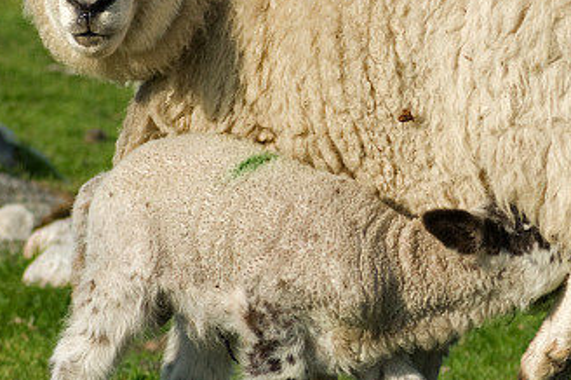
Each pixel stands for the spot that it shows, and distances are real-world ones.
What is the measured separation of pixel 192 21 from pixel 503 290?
78.8 inches

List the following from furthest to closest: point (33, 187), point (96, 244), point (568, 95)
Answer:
point (33, 187)
point (96, 244)
point (568, 95)

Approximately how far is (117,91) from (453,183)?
20366 mm

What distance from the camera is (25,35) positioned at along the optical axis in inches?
1340

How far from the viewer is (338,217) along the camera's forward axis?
12.0m

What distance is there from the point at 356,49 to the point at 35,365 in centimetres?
645

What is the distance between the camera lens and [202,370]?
13696mm

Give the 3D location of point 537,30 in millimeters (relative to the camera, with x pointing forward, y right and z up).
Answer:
(10782, 864, 548)

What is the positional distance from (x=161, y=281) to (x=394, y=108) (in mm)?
1126

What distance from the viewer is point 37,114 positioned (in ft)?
96.1

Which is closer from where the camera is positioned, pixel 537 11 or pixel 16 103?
pixel 537 11

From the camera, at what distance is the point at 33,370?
1803 cm

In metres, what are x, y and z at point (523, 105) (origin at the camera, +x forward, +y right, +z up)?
(10.90, 0.82, 0.29)

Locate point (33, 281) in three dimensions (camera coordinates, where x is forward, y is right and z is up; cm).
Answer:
(2073, -165, -60)

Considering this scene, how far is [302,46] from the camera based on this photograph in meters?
12.5

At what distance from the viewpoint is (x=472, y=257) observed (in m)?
11.9

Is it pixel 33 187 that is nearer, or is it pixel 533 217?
pixel 533 217

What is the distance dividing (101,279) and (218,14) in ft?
4.57

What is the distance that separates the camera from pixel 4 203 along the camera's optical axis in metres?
22.4

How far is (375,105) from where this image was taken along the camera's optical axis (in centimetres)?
1220

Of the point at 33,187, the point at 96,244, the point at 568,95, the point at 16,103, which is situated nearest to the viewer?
the point at 568,95

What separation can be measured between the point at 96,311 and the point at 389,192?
1241 mm
